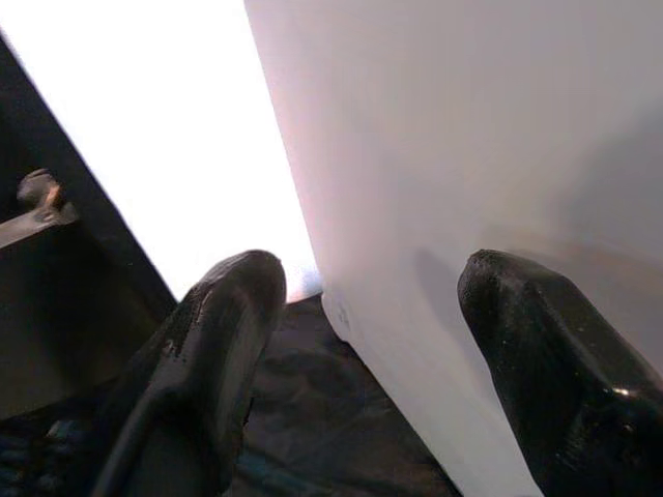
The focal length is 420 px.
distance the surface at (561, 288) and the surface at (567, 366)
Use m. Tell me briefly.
About 0.016 metres apart.
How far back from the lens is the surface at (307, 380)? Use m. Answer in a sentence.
That's 0.408 metres.
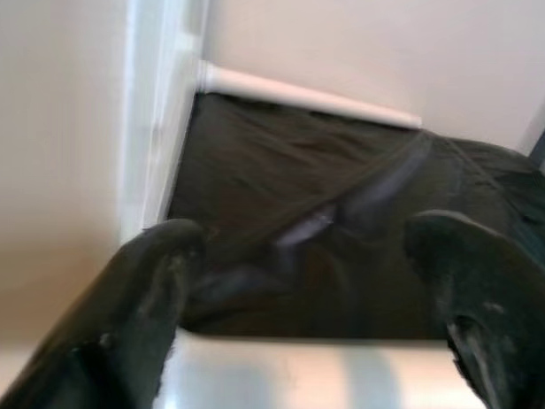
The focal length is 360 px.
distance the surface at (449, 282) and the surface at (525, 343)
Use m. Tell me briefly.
About 0.020 metres apart.
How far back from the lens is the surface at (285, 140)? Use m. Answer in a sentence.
That's 0.442 metres.
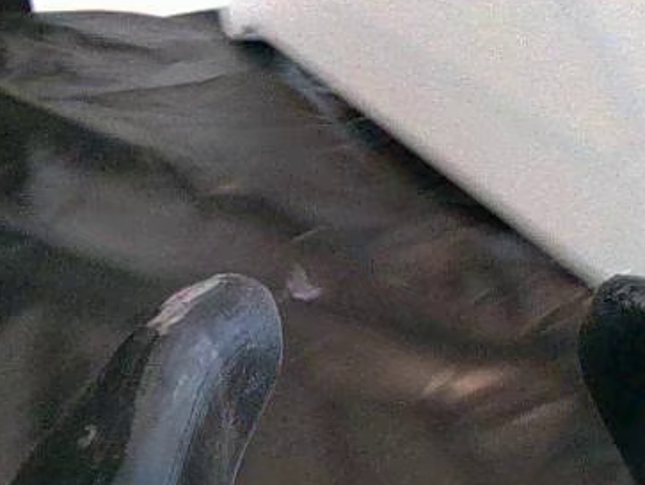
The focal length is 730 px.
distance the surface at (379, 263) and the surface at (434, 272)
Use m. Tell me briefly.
About 0.026 metres apart.
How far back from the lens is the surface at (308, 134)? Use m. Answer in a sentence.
That's 0.444 metres.
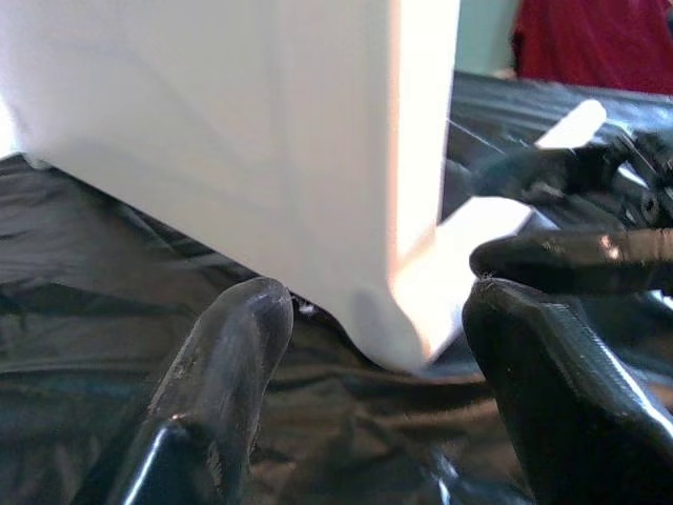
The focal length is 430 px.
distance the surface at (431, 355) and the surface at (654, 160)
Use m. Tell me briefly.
About 0.137 metres apart.
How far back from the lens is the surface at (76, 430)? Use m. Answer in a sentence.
That's 0.211 metres.
